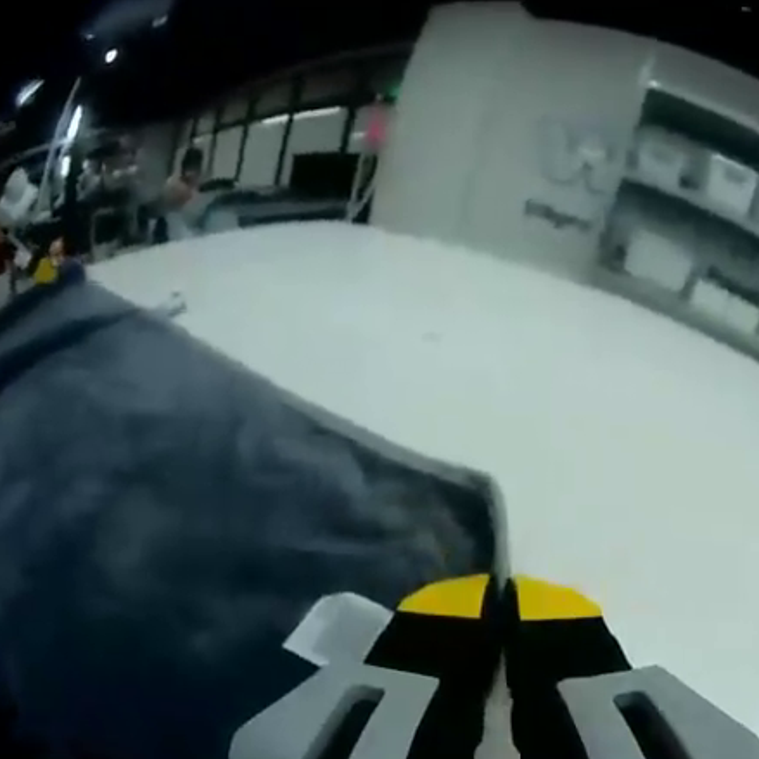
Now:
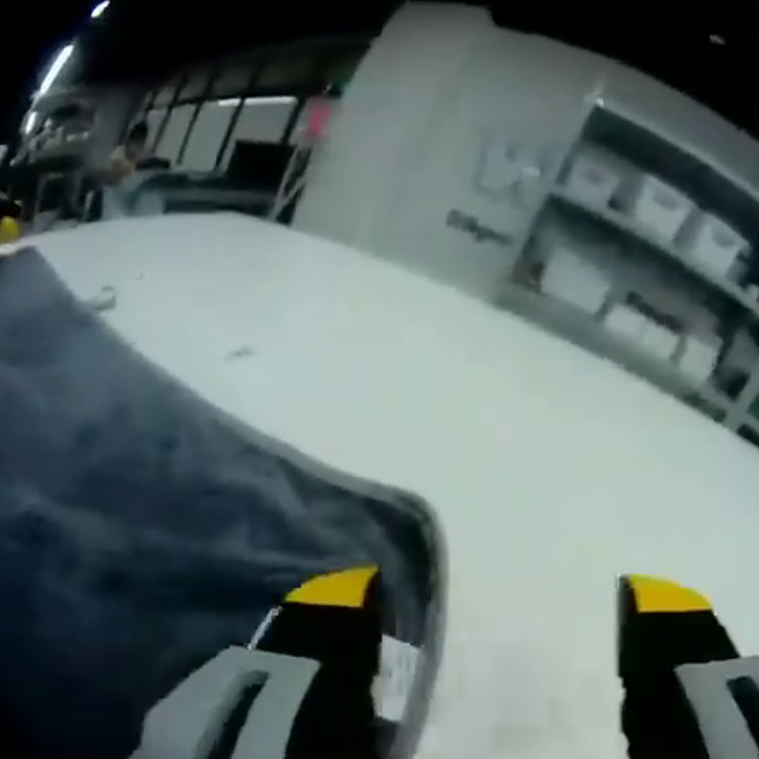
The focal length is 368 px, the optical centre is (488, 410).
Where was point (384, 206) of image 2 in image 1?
[460, 202]
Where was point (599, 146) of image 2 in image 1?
[660, 126]
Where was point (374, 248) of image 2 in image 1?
[456, 243]
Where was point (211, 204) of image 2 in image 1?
[288, 215]
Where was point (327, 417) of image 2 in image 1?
[534, 388]
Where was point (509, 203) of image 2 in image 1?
[582, 189]
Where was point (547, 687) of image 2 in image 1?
[736, 568]
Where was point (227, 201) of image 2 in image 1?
[301, 211]
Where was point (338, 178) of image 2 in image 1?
[409, 180]
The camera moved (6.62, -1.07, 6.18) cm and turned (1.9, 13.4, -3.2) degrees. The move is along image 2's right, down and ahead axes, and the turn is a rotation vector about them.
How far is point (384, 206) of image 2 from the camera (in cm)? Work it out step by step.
Match in image 1: (460, 202)
Lens distortion: too large to triangulate
Estimated depth ≈ 215.0 cm
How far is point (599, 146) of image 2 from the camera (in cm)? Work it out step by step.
Match in image 1: (660, 126)
Lens distortion: too large to triangulate
Estimated depth ≈ 180.2 cm
